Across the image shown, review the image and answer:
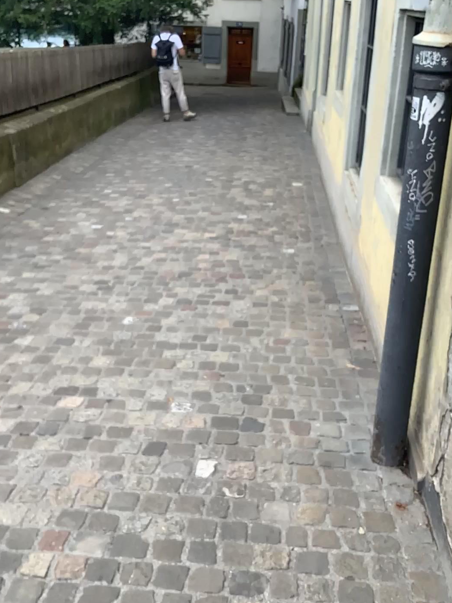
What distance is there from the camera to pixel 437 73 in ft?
6.13

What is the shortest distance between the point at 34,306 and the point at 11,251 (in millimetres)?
1171

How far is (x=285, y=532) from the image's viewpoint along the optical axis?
2074mm

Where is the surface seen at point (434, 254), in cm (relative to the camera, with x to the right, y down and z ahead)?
(61, -14, 203)

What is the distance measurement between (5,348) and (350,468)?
1.74 meters

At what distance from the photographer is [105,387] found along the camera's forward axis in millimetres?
2909

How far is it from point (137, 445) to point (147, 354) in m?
0.77

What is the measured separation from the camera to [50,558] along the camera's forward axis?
195 cm

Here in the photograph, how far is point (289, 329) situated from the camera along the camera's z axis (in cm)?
350

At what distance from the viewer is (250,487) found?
2.27 meters

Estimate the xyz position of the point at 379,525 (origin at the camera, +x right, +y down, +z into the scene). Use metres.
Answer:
(0.46, 0.67, 2.12)

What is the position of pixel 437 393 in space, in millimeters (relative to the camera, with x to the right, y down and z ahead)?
(655, 285, 2179)

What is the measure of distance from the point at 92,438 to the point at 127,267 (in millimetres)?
2040

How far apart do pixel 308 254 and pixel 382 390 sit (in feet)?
7.45

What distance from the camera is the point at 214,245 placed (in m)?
4.93

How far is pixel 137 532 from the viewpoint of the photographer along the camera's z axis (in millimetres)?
2056

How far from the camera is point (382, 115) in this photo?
3760 millimetres
